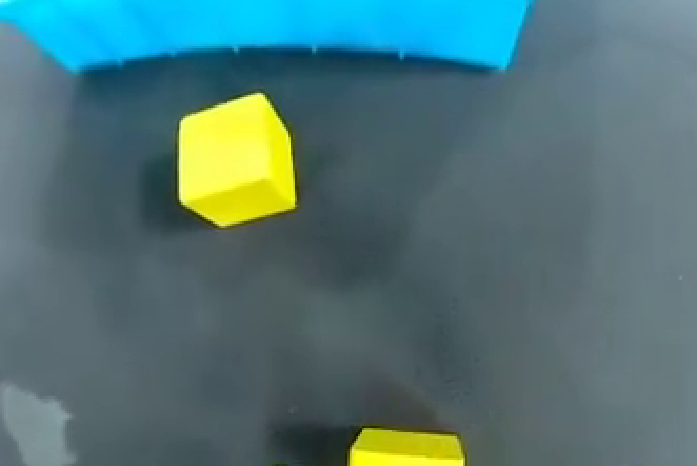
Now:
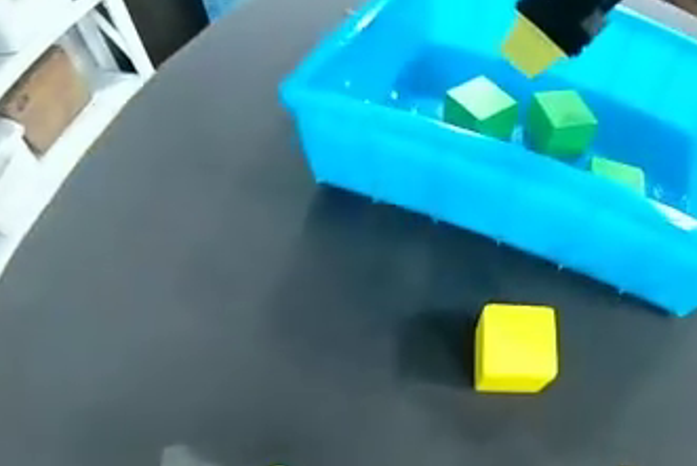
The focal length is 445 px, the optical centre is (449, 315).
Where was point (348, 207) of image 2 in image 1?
[104, 83]
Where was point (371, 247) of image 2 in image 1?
[119, 110]
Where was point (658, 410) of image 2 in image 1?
[484, 198]
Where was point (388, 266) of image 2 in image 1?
[132, 122]
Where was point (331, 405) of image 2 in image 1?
[93, 293]
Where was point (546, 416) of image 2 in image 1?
[310, 237]
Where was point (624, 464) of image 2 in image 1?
[438, 285]
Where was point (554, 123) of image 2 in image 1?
out of view
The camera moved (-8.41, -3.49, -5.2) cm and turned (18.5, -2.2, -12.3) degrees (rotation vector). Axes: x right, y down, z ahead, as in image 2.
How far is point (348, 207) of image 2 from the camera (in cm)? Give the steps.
Same point in image 1: (104, 83)
Lens distortion: too large to triangulate
Depth ~ 23.4 cm
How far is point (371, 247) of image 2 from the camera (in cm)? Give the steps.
Same point in image 1: (119, 110)
Lens distortion: too large to triangulate
Depth ~ 22.6 cm
